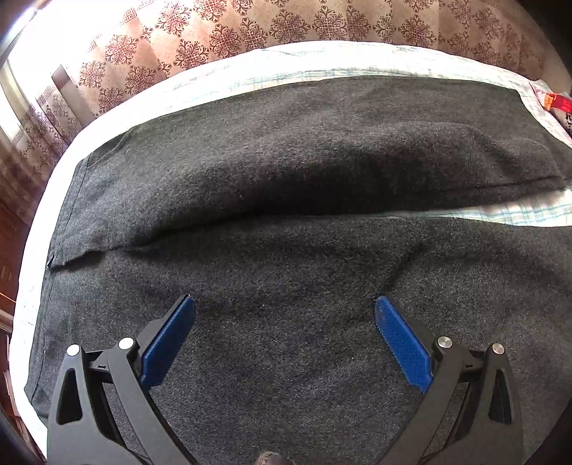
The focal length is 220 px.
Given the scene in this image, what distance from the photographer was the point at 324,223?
0.119 meters

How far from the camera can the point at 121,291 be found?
12.1 centimetres

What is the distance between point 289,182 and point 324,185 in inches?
0.77

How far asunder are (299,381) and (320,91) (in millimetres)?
274

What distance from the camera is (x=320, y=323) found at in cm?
10.5

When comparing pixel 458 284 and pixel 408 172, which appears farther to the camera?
pixel 408 172

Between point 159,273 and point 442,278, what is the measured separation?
0.557 ft

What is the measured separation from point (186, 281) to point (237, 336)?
0.045 metres

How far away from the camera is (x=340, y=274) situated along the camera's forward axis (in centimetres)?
11.1

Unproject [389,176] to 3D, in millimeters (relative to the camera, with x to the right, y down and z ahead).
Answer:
(62, -34, 117)

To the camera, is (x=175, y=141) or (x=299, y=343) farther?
(x=175, y=141)

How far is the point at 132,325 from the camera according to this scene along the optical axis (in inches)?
4.52

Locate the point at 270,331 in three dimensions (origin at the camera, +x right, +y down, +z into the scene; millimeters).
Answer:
(-7, 51, 108)

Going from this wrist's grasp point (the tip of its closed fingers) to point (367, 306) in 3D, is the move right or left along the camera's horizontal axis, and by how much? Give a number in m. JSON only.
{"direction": "right", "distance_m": 0.043}

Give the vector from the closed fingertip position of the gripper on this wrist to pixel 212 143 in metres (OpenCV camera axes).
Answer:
(-0.068, -0.123, 0.062)

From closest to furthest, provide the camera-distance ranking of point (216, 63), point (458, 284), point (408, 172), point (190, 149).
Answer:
point (458, 284), point (408, 172), point (190, 149), point (216, 63)

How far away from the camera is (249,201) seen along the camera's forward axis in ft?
0.384

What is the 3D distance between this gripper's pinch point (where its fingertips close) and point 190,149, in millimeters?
168

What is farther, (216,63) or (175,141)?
(216,63)

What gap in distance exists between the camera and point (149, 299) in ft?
0.390

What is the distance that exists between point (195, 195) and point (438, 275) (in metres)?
0.144

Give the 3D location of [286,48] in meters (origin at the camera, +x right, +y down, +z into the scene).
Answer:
(0.005, -0.335, 0.292)

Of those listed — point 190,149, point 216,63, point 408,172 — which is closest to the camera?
point 408,172

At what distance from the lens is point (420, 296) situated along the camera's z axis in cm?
9.8

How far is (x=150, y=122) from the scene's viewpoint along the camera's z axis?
0.792 feet

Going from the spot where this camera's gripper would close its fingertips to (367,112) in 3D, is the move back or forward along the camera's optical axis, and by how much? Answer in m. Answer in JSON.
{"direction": "forward", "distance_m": 0.050}

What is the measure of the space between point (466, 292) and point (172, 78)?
0.575 meters
